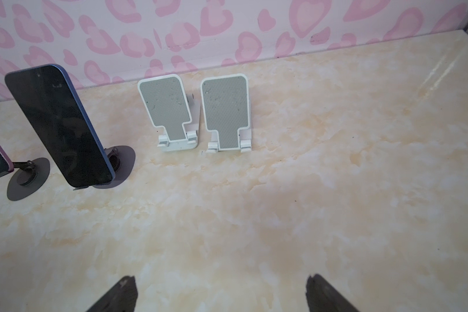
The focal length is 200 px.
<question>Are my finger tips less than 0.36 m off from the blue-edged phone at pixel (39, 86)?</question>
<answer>yes</answer>
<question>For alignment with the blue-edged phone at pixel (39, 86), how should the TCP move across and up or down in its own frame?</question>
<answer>0.203 m left / 0.072 m up</answer>
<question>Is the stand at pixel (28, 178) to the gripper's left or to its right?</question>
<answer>left</answer>
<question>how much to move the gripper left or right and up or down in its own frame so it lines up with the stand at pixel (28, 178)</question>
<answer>0.346 m left / 0.078 m down</answer>
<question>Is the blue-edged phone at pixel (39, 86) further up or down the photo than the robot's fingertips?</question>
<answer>up</answer>
